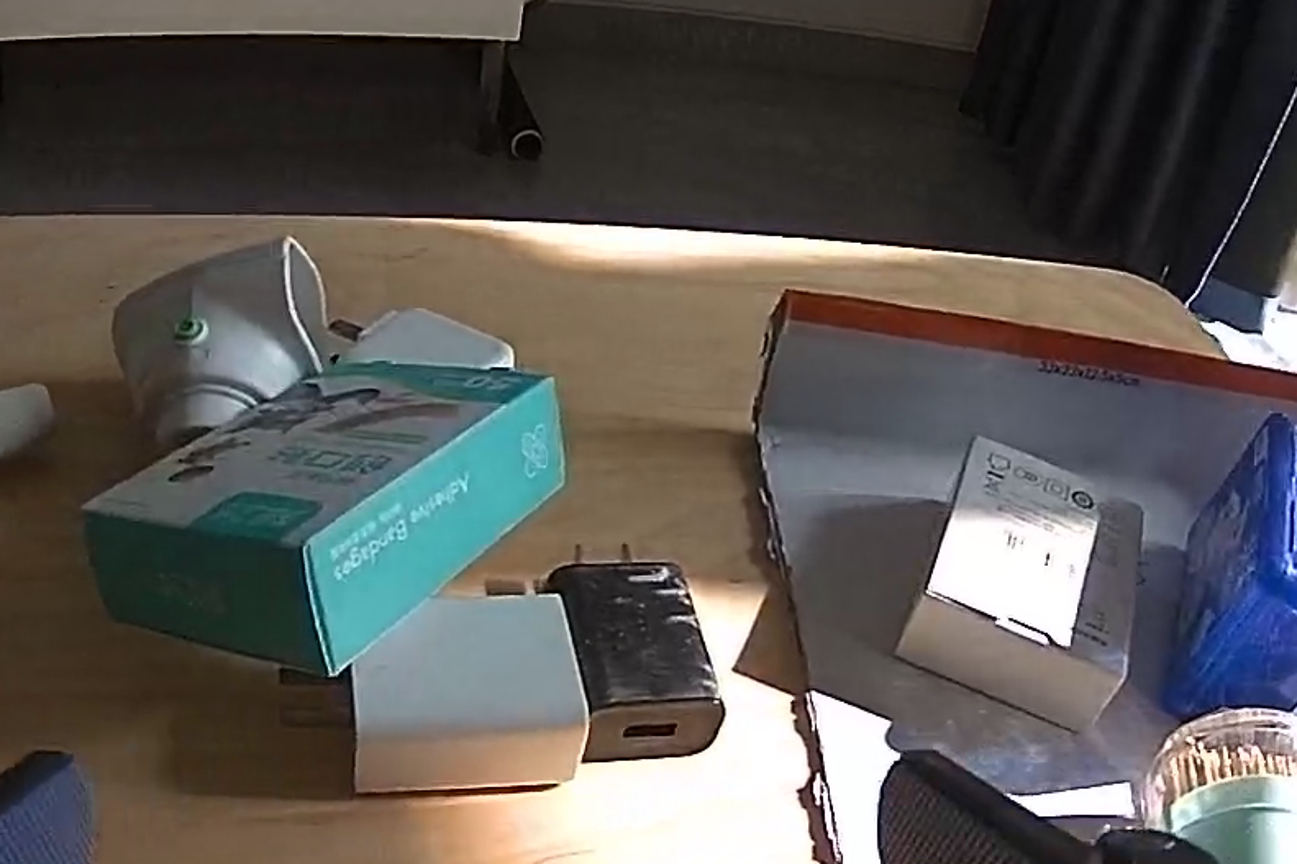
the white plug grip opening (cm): 3.8
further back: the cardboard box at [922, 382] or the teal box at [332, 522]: cardboard box
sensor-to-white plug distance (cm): 22.4
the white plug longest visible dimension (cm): 5.8
